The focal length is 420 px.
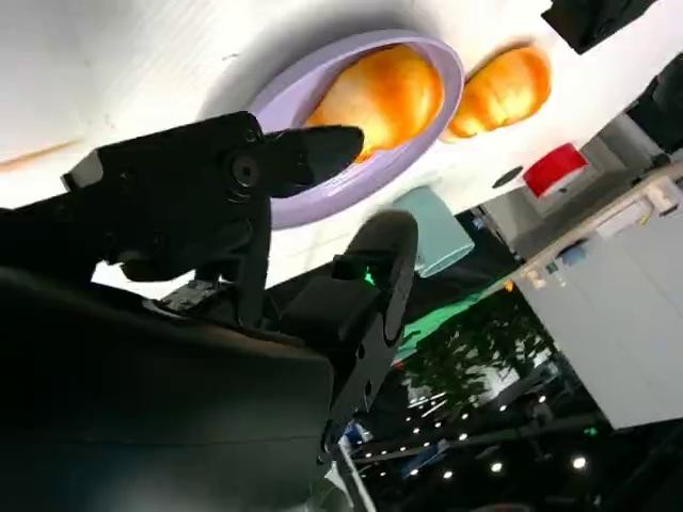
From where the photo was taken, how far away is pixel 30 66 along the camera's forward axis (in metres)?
0.166

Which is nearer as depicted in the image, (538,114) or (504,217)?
(538,114)

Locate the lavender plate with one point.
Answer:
(352,176)

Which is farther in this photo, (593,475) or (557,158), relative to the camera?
(593,475)

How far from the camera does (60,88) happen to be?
17.9cm

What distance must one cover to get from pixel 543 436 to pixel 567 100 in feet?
14.937

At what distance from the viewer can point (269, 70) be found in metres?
0.232

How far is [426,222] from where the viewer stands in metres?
0.513

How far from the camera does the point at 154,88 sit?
203 millimetres

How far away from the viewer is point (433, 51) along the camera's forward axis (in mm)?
256

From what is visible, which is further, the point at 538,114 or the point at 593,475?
the point at 593,475

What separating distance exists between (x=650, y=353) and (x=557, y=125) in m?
2.008

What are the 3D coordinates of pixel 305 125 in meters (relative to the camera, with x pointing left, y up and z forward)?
(0.025, 0.092, 0.285)

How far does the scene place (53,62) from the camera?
168mm

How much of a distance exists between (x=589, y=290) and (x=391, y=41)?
2355mm

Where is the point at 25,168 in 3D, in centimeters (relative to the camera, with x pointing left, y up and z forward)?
(15.8, 4.6, 20.6)

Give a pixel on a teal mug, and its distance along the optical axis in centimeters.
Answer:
(431, 229), 51.0 centimeters

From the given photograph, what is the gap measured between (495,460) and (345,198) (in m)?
4.790

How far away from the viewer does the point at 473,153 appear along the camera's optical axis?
510mm
